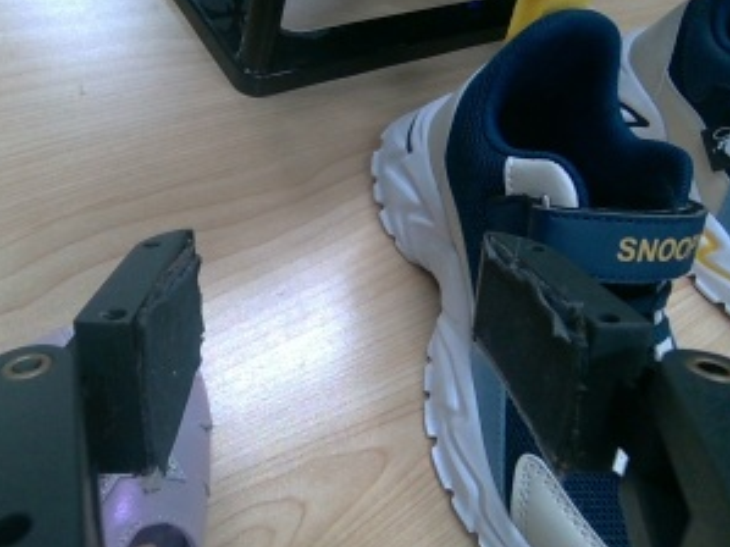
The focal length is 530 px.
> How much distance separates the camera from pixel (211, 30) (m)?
Approximately 0.274m.
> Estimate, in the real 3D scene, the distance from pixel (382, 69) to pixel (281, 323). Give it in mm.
Straight line: 181mm.
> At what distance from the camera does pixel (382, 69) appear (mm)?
That's 318mm.
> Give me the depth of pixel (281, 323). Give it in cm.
About 21.4cm from the camera.
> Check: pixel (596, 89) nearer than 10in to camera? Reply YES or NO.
YES
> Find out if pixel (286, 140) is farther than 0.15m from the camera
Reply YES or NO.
YES
